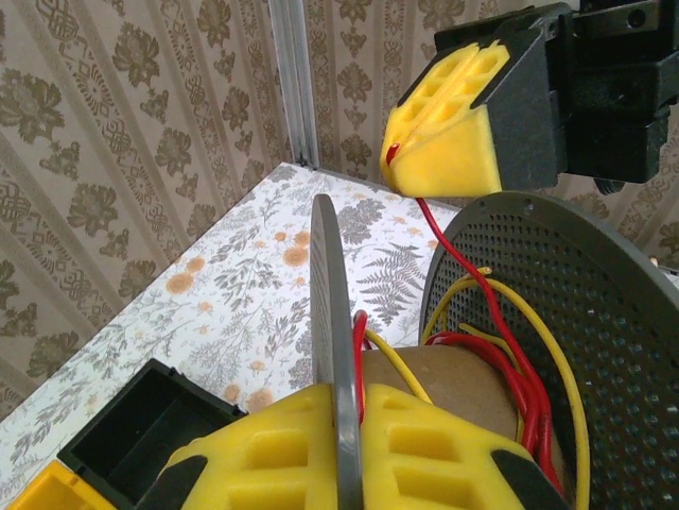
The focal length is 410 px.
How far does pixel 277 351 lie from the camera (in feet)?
1.783

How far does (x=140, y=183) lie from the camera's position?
56.3 cm

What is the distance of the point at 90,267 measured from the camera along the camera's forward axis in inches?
21.08

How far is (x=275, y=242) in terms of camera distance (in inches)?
26.92

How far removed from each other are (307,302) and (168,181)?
0.270 metres

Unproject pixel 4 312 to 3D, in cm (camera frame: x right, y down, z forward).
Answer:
(-37.9, 6.4, 45.8)

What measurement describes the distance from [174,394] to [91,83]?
36.9cm

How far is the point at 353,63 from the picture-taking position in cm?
70.2

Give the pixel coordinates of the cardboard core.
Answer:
(446,387)

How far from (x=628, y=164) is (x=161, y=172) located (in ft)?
1.882

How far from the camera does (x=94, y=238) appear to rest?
0.528 meters

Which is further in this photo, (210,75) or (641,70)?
(210,75)

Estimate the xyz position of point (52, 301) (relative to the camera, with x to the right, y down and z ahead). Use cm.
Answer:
(-35.7, 5.6, 50.3)

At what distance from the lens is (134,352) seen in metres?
0.551

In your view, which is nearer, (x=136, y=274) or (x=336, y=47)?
(x=136, y=274)

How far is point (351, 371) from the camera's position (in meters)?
0.065

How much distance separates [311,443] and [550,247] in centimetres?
9.2

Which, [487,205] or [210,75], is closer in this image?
[487,205]
